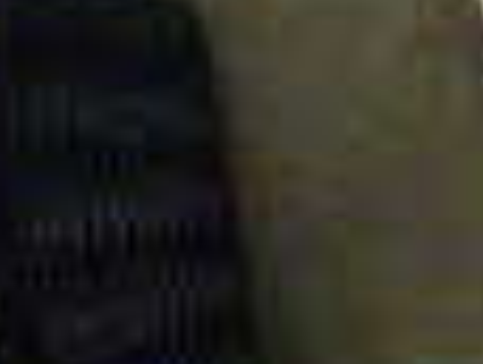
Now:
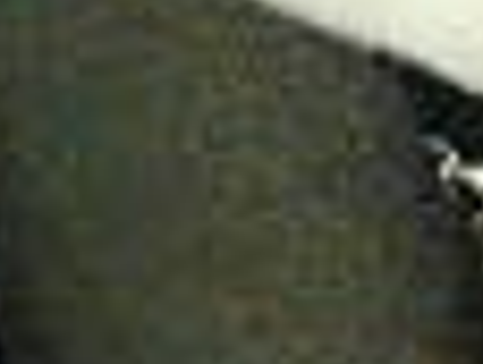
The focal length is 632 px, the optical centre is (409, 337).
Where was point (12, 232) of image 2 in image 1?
[259, 242]
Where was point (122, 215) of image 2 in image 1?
[356, 226]
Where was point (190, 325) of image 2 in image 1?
[397, 285]
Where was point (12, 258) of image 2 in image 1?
[255, 258]
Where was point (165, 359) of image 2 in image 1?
[375, 309]
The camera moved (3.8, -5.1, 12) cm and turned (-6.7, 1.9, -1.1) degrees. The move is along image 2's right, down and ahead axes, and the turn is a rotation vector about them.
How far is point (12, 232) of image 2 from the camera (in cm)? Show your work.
In image 1: (259, 242)
Lens distortion: too large to triangulate
Estimated depth ≈ 17.0 cm
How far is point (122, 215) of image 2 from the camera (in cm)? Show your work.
In image 1: (356, 226)
Lens distortion: too large to triangulate
Estimated depth ≈ 14.3 cm
